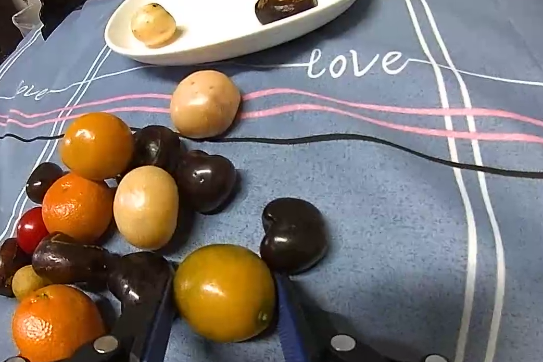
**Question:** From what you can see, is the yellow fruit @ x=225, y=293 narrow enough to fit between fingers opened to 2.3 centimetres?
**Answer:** No

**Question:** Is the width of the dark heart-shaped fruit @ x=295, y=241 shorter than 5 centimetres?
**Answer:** Yes

